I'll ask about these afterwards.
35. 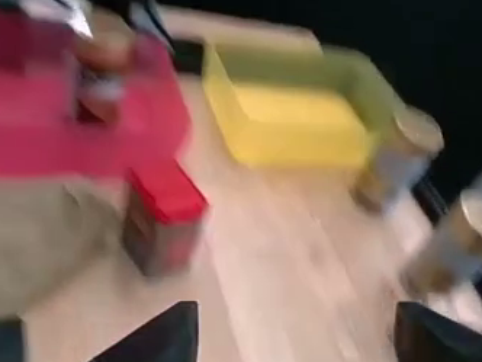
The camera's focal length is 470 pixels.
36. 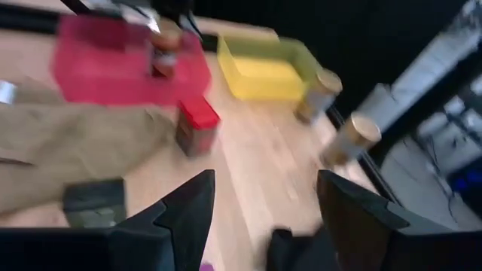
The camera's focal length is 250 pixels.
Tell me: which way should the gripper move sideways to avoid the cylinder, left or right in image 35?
left

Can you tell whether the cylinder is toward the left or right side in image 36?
right

